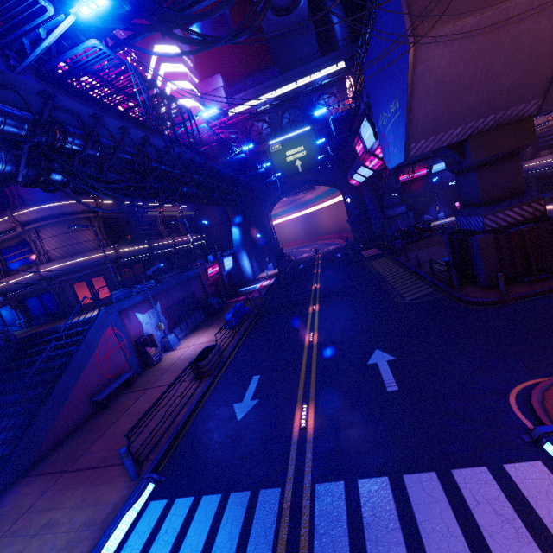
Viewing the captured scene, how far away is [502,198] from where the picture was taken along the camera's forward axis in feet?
45.3

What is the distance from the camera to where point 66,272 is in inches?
900

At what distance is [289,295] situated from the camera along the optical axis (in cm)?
2584

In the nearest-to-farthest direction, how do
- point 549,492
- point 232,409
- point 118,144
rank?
point 549,492 < point 232,409 < point 118,144

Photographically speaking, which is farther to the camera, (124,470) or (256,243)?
(256,243)

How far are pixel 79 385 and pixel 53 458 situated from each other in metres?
3.27

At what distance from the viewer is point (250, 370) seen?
45.3ft

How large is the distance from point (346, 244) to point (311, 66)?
27.4 m

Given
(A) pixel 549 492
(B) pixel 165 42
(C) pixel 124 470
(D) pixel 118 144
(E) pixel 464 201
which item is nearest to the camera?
(A) pixel 549 492

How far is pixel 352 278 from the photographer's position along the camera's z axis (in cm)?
2488

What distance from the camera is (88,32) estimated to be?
925 cm

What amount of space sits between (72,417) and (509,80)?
24133 mm

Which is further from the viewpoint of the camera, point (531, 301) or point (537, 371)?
point (531, 301)

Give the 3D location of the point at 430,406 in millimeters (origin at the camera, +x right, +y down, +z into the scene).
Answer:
(4515, 3807, 8094)

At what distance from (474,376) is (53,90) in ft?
52.3

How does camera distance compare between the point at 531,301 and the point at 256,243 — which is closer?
the point at 531,301

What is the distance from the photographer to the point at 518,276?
539 inches

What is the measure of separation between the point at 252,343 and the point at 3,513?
11592 mm

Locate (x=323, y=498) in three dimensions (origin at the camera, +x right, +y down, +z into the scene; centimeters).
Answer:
(110, 518, 646)

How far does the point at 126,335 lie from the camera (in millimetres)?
17328

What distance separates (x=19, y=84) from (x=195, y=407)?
40.6ft

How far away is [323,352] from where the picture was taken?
1320cm

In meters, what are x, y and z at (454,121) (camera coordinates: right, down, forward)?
(8.00, -6.99, 12.46)
